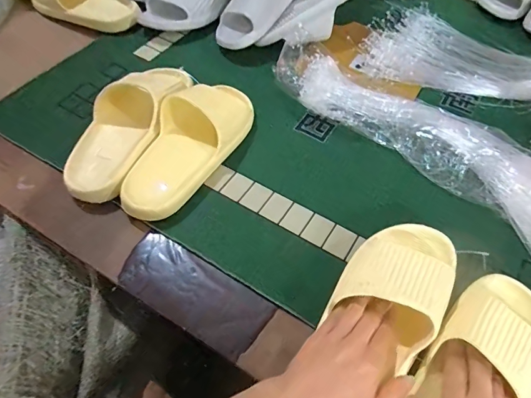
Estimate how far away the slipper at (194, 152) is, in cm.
50.8
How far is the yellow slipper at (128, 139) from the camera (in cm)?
52.6
